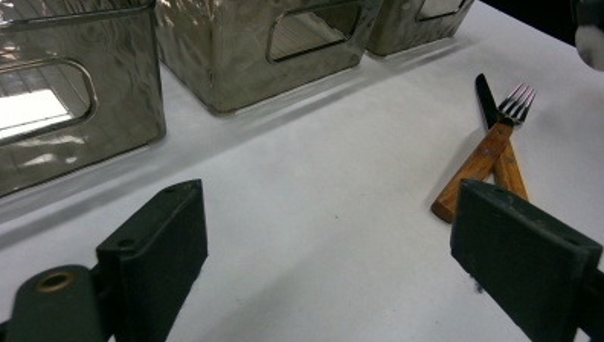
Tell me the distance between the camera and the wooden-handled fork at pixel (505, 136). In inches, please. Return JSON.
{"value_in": 9.1}
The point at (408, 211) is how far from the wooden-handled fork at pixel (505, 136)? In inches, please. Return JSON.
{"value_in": 4.0}
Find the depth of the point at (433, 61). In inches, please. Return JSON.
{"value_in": 13.0}
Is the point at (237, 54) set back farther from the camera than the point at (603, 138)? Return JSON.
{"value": false}
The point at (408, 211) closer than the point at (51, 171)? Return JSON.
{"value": false}
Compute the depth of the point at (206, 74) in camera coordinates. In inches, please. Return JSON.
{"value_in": 7.7}
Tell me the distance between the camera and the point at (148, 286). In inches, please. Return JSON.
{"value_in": 2.5}
